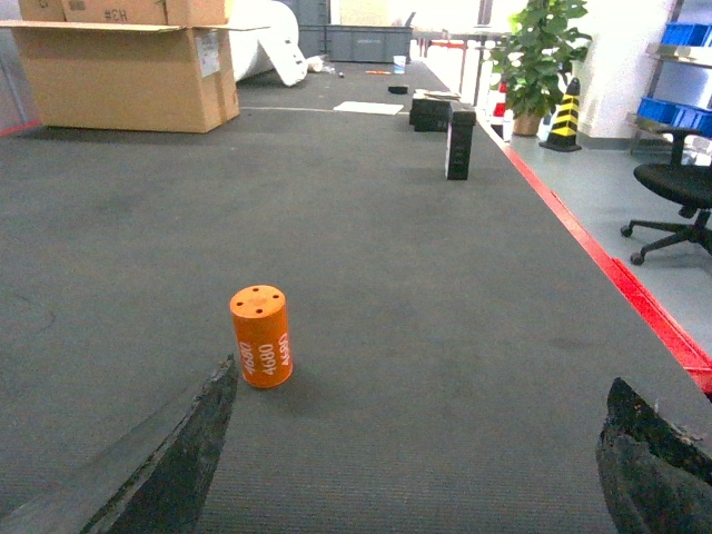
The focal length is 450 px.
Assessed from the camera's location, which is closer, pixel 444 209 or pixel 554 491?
pixel 554 491

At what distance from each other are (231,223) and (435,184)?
1.296ft

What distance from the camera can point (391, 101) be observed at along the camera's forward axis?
1.628 metres

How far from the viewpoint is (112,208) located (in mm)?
729

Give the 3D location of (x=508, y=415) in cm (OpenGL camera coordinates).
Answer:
(12.1, -11.5, -37.0)

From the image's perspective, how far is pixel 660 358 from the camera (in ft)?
1.438

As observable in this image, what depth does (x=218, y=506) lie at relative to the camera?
303 millimetres

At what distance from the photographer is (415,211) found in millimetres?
744

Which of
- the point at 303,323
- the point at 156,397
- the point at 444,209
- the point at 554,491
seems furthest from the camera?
the point at 444,209

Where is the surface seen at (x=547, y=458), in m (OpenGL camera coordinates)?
(0.140, -0.138, -0.337)

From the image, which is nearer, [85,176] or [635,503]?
[635,503]

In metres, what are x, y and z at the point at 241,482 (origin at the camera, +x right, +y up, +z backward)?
(-0.086, -0.146, -0.316)

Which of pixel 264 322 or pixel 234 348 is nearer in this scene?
pixel 264 322

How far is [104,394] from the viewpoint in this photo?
37.9cm

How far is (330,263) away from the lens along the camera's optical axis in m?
0.585

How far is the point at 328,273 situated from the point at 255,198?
292mm

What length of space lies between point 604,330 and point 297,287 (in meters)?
0.342

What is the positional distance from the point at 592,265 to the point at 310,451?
46.1cm

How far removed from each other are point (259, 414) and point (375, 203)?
1.599ft

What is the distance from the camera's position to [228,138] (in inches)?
44.37

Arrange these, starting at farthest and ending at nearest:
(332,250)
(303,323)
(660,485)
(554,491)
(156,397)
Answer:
(332,250) → (303,323) → (156,397) → (554,491) → (660,485)

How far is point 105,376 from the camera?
0.397 meters

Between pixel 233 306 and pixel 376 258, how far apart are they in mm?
273
